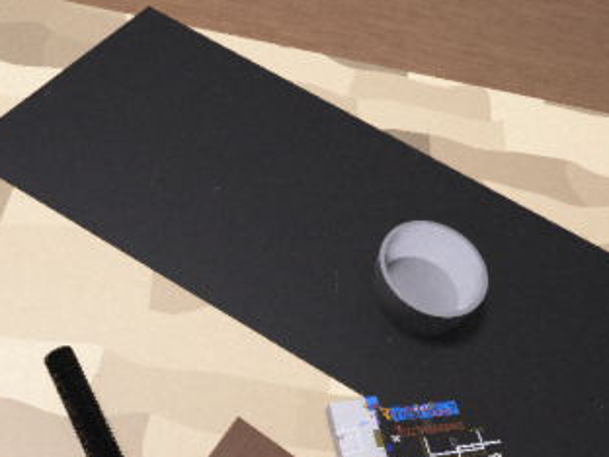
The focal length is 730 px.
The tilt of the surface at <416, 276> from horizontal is 0°.
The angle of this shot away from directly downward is 38°.
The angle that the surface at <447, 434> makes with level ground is 9°.
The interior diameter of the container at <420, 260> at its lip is 3.2 inches.
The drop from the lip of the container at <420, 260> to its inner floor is 1.5 inches.
